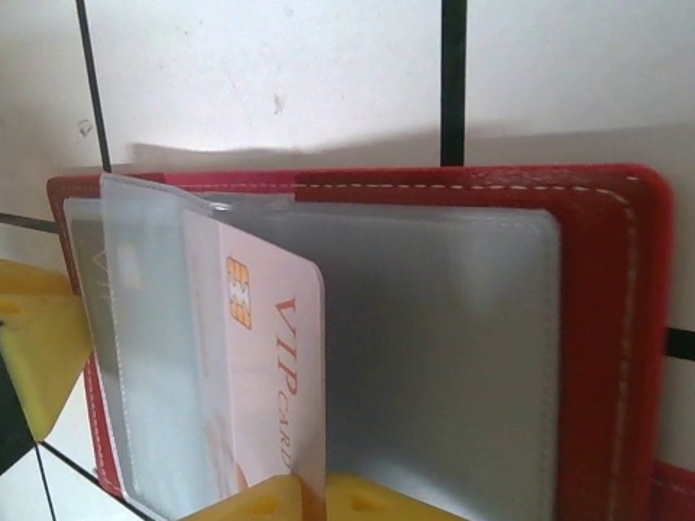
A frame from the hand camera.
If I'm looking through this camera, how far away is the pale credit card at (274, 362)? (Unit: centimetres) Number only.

9.4

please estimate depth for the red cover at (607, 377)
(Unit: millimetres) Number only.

80

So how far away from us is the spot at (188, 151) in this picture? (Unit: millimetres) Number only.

126

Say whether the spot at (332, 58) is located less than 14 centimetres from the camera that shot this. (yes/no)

yes

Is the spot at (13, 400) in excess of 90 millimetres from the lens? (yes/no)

yes

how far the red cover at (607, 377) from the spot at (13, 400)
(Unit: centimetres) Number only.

13.0

